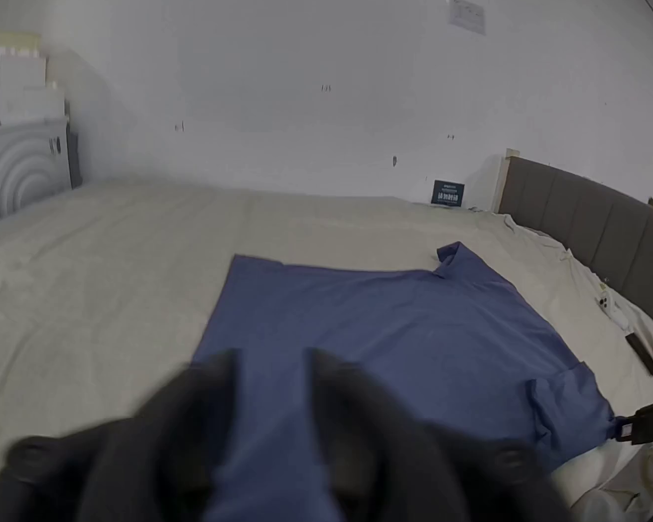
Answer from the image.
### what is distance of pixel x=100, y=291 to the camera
374 millimetres, roughly.

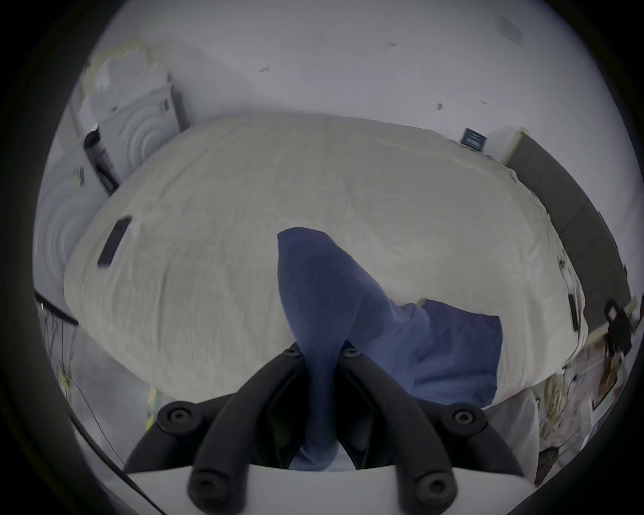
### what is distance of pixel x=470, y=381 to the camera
200 millimetres, roughly.

